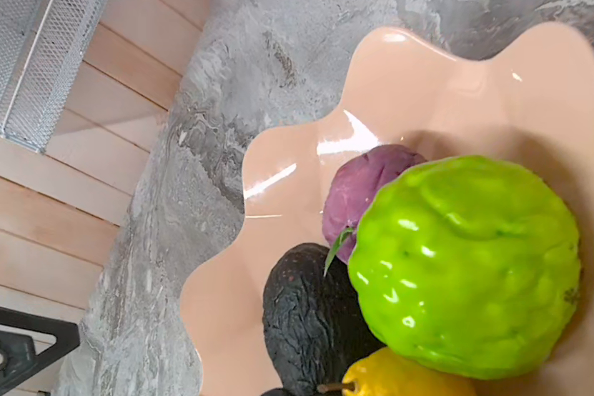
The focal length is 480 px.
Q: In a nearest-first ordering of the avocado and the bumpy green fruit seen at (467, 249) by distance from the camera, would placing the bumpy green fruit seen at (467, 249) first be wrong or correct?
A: Correct
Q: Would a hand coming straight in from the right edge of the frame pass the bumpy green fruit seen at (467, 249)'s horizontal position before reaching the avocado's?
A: Yes
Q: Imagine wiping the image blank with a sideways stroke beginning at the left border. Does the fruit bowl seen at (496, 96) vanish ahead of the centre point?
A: No
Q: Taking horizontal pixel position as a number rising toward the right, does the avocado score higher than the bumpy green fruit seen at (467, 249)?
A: No
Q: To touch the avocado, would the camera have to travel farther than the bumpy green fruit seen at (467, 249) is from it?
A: Yes
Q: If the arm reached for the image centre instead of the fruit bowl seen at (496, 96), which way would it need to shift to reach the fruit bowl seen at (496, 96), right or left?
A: Right
